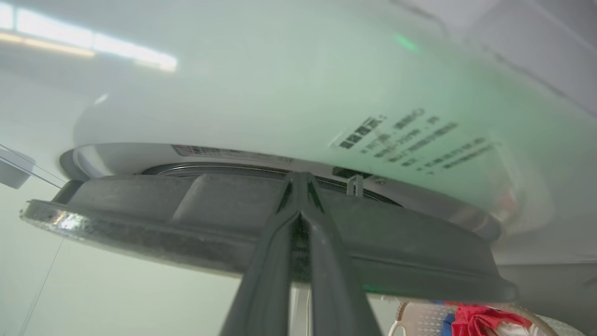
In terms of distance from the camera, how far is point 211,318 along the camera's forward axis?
461 mm

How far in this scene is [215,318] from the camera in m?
0.462

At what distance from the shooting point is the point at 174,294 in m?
0.474
